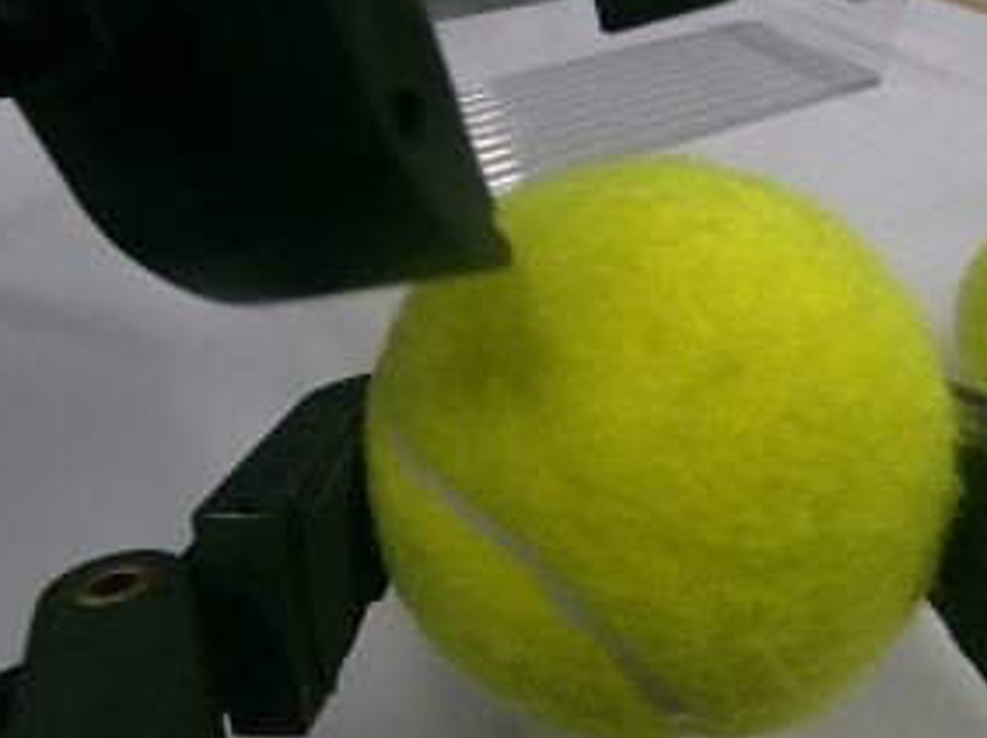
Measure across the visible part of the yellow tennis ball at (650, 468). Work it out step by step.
Physical size ≈ 5.5 cm
Edge pixels: (455, 664), (865, 253)
Apparent size = √((865 − 455)² + (664 − 253)²) = 581 px
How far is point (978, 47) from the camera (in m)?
0.375
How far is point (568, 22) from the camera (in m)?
0.389
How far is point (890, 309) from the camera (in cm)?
6.9
